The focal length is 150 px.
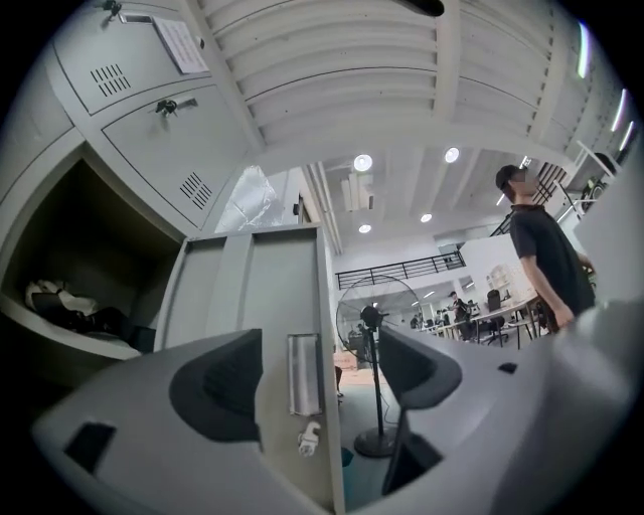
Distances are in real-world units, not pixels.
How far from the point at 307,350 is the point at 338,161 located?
4552mm

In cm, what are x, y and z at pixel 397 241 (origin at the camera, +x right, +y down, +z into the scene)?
(327.5, -68.9, 633.6)

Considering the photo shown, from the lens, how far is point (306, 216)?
4.623 m

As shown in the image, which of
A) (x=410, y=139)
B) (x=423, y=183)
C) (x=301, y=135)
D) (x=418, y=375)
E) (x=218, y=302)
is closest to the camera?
(x=418, y=375)

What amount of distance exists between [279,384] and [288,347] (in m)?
0.041

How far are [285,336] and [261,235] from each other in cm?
14.5

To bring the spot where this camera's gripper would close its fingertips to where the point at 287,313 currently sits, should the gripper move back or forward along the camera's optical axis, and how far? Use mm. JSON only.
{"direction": "forward", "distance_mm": 57}

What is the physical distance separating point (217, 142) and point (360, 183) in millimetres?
4776

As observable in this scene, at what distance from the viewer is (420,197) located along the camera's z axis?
15.273ft

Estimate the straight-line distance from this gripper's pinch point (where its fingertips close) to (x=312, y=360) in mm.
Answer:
66

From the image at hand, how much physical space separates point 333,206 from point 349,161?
5.637 feet

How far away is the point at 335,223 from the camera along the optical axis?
223.36 inches

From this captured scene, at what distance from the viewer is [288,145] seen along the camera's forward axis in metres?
1.202

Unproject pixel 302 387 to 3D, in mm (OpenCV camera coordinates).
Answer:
(-22, 134, 126)

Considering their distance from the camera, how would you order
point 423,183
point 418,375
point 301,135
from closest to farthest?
point 418,375, point 301,135, point 423,183

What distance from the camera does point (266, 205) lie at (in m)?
0.690

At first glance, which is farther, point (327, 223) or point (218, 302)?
point (327, 223)

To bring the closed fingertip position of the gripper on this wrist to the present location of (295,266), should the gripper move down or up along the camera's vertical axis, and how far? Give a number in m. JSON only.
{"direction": "up", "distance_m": 0.042}

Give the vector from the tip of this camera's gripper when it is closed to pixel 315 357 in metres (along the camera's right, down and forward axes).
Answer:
(-0.017, 0.052, 0.033)

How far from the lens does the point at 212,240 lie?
0.217m

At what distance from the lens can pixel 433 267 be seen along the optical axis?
553.9cm

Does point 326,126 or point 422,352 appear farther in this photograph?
point 326,126

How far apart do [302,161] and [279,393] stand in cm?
155.3

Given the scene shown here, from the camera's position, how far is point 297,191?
2.733 meters

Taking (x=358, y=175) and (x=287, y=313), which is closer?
(x=287, y=313)

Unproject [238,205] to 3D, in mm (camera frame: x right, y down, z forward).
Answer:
(-299, -182, 478)

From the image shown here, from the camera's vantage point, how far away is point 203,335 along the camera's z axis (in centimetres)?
14.9
